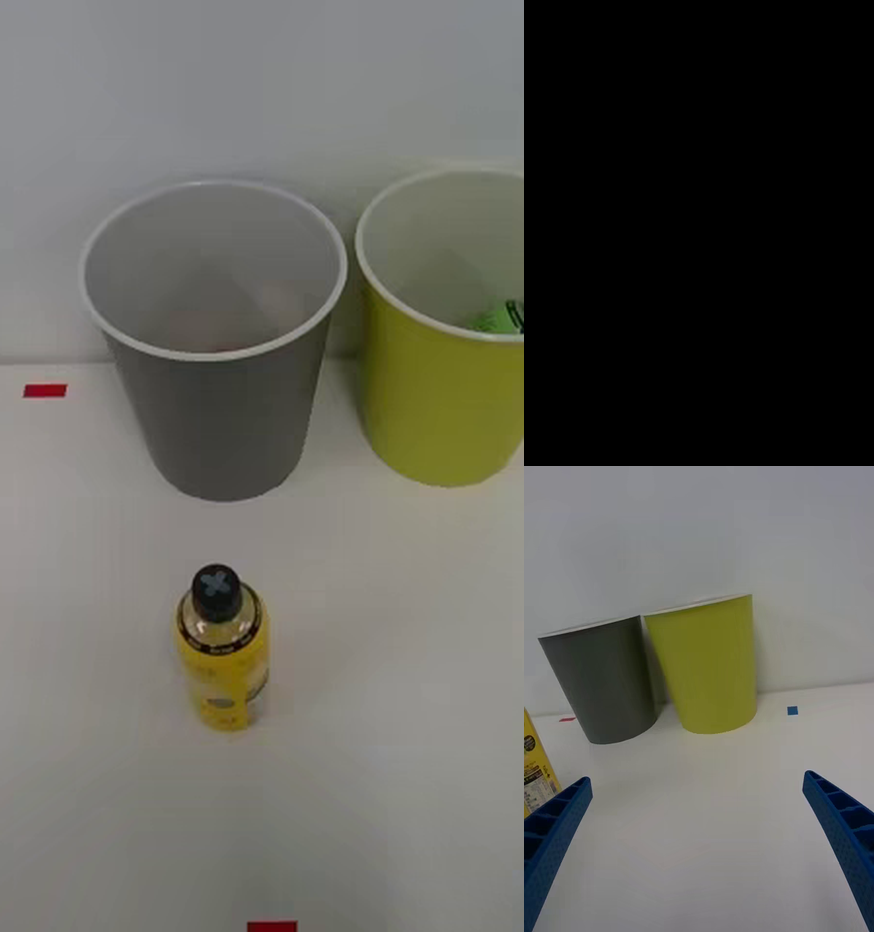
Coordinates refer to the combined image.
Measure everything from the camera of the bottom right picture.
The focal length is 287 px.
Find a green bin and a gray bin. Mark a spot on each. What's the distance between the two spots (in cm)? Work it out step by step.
Green bin: pixel (711, 671), depth ≈ 48.5 cm
Gray bin: pixel (604, 684), depth ≈ 52.1 cm
Difference across the image ≈ 19.3 cm
Depth difference = 52.1 - 48.5 = 3.6 cm
Distance = √(difference across the image² + depth difference²) = √(19.3² + 3.6²) = 19.6 cm
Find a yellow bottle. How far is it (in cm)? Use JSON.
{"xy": [536, 771], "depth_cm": 35.2}
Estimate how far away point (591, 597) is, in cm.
65.1
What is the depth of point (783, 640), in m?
0.615
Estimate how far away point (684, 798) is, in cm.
38.2
